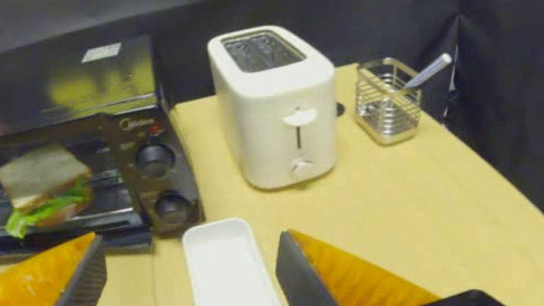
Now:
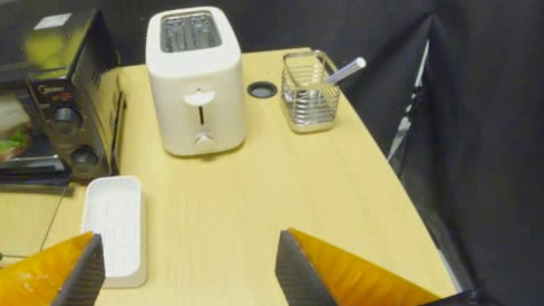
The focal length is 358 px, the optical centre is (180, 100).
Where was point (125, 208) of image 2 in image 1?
[237, 258]
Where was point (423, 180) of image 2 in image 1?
hidden
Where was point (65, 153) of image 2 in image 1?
[147, 203]
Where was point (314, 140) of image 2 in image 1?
[404, 151]
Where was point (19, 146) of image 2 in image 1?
[81, 202]
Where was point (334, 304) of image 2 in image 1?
on the gripper
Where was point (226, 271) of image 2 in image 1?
hidden
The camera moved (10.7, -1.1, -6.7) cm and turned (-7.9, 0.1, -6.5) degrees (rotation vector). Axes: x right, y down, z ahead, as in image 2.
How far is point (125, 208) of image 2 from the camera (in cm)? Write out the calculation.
In image 1: (237, 258)
Lens distortion: too large to triangulate
Depth ≈ 43.5 cm
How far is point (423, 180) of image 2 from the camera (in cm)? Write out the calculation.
In image 1: hidden, so can't triangulate
Depth ≈ 87.6 cm
